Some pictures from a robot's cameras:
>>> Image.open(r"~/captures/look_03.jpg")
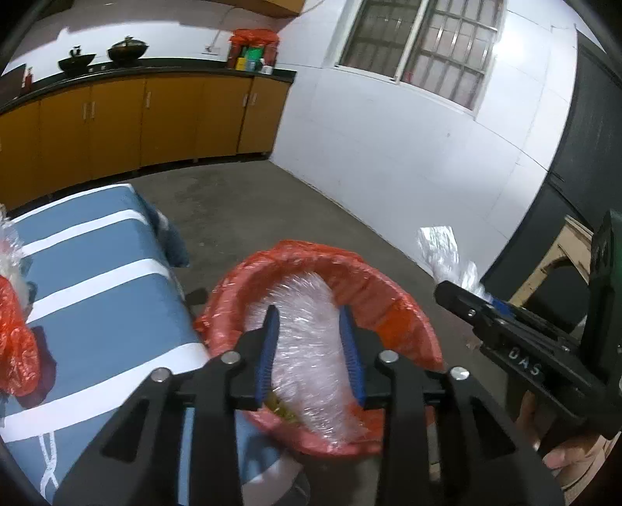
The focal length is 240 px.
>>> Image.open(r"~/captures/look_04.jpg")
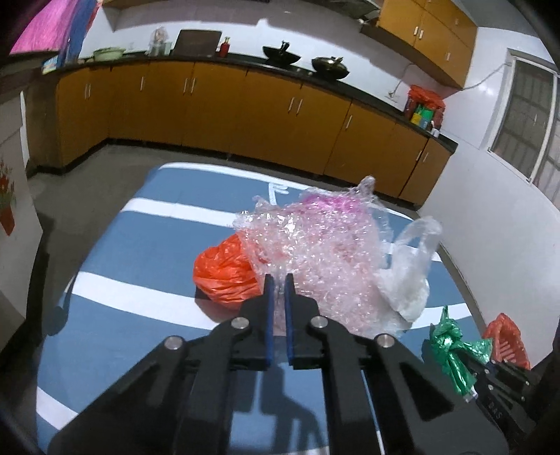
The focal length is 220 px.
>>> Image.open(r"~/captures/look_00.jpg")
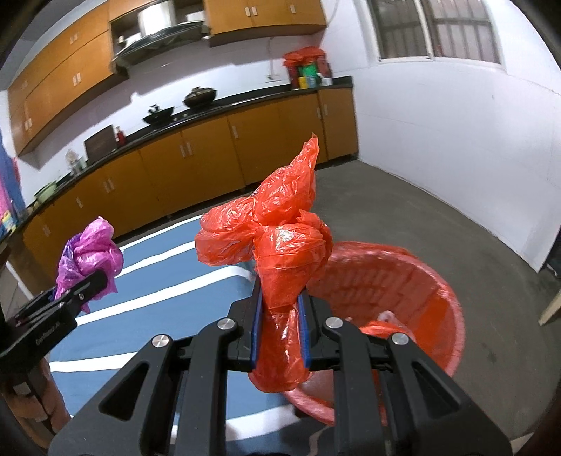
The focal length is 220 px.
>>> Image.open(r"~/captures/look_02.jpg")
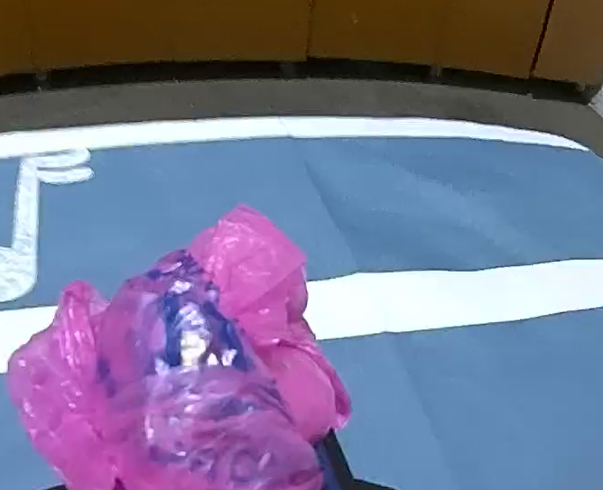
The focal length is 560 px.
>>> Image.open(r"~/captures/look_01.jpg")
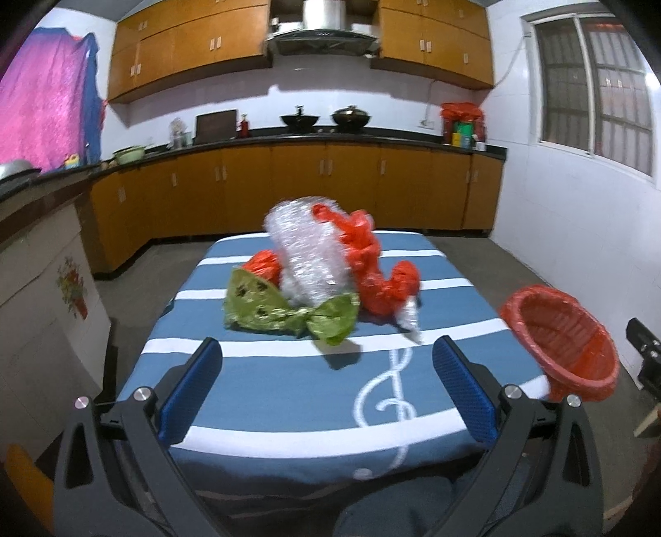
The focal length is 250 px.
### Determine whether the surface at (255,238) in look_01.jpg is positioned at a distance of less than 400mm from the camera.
no

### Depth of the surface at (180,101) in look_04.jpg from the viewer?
The camera is 1208mm from the surface at (180,101) in look_04.jpg.

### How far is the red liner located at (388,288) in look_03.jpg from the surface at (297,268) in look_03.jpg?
approx 142mm

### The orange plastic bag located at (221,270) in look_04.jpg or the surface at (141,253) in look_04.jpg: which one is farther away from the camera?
The surface at (141,253) in look_04.jpg is the more distant one.

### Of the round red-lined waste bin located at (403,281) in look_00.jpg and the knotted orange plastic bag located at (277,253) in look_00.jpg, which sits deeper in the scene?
The round red-lined waste bin, I'd say.

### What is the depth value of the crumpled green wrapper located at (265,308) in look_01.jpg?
Somewhere near 333mm.

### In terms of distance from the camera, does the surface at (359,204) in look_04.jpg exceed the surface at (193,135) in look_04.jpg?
no

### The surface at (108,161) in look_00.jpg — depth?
About 1281mm.

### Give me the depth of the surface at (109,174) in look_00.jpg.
1328mm.

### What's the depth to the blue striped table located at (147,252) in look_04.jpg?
Roughly 188mm from the viewpoint.

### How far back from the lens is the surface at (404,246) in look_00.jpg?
I'd estimate 979mm.

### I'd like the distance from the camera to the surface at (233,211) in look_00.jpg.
Its depth is about 139mm.

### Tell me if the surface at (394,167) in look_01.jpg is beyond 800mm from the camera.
yes

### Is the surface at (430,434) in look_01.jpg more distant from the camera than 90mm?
yes

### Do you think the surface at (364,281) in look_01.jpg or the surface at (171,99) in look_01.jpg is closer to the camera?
The surface at (364,281) in look_01.jpg is the nearer one.

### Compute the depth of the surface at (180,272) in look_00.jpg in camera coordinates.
I'd say 390mm.

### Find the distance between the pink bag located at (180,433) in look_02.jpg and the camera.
That's 83mm.

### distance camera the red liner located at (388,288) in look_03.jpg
That's 348mm.

